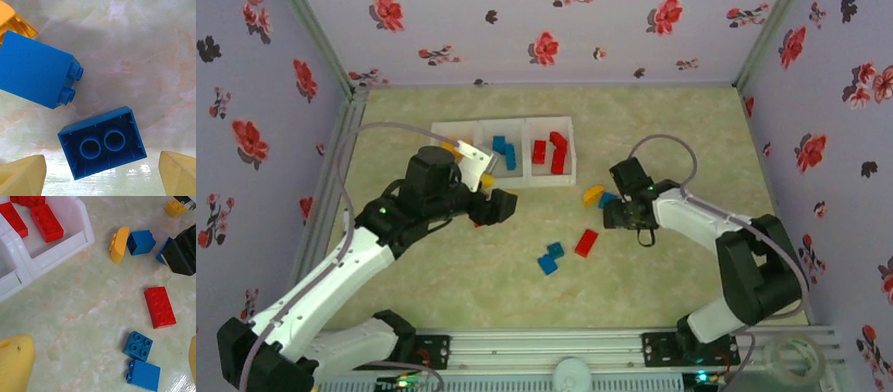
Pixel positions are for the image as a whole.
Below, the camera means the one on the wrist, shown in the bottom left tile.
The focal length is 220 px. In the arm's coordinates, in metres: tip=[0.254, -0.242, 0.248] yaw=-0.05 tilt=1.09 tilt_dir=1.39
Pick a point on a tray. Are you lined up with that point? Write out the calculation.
Tray: at (82, 235)
Spot straight below the gripper: (68, 377)
Error right in the picture ≈ -0.005 m, after correcting for the viewing angle (in raw pixels, the point is right of the landing spot)
Error up in the picture ≈ 0.198 m
Picture right, in the arm's axes = (cos(yaw), sin(yaw)) = (cos(-0.05), sin(-0.05)) = (0.999, -0.050)
Picture up, in the arm's axes = (-sin(yaw), cos(yaw)) = (0.050, 0.999)
Move = error right × picture right + error up × picture up = -0.005 × (0.999, -0.050) + 0.198 × (0.050, 0.999) = (0.005, 0.198) m
Target = tip + move = (0.254, -0.242) + (0.005, 0.198) = (0.259, -0.044) m
Distance to move = √(0.005² + 0.198²) = 0.198 m
Lined up (within 0.02 m)? 0.198 ≥ 0.02, so no
